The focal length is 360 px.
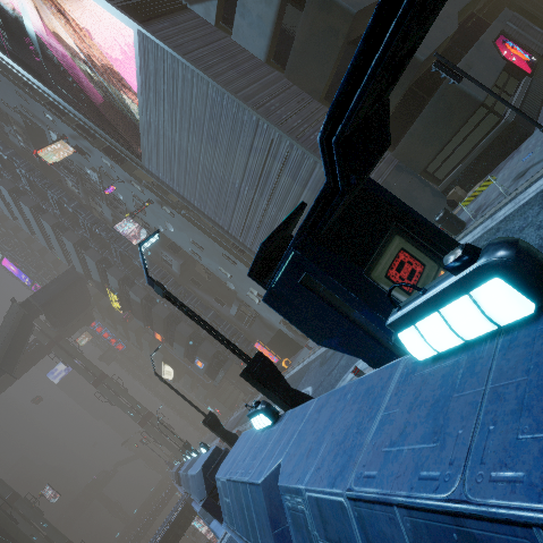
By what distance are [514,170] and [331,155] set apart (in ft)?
33.8

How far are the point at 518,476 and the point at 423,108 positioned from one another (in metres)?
14.7

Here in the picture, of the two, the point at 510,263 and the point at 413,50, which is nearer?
the point at 510,263

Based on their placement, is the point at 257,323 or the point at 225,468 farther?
the point at 257,323

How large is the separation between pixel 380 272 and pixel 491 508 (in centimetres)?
308

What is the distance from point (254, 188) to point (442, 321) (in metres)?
15.9

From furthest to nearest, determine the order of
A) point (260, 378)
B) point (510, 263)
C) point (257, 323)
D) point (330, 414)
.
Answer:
point (257, 323) > point (260, 378) > point (330, 414) > point (510, 263)

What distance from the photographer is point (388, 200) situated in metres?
4.71

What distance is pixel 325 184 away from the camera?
3488 mm

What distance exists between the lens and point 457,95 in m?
11.8

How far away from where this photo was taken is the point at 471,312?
2.09 m

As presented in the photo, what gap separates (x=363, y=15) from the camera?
1266cm

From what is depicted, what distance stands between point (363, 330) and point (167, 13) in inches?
686

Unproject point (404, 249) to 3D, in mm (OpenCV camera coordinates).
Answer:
(1743, -289, 4587)

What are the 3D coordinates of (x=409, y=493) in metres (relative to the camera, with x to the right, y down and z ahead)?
(0.74, 1.16, 1.96)

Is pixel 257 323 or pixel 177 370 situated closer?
pixel 257 323

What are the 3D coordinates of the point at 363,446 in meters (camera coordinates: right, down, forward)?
(0.72, 1.32, 2.86)

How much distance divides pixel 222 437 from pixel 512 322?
17.3 m

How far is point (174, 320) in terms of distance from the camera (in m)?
38.1

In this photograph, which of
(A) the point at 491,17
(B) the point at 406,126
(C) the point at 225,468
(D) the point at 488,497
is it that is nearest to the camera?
(D) the point at 488,497

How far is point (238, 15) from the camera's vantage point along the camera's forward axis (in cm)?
1483

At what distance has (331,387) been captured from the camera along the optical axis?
13.8 metres

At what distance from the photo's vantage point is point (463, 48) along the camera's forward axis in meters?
15.9
